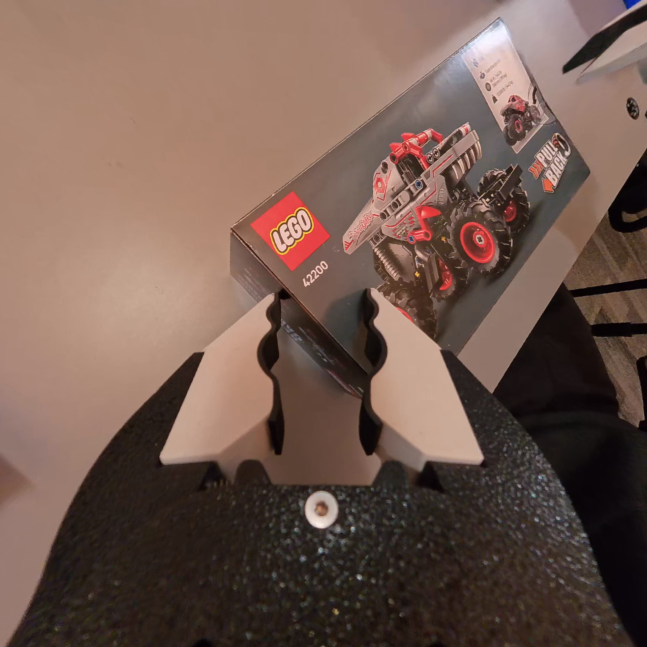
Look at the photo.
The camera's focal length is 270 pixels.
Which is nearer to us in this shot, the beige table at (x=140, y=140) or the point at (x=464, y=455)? the point at (x=464, y=455)
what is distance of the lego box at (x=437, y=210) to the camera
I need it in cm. about 17.2 centimetres
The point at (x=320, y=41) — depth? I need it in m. about 0.251 metres
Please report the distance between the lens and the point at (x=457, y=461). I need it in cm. about 6.2 centimetres
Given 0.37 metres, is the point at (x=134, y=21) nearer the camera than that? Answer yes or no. yes
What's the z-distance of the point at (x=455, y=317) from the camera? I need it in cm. about 17.0 centimetres
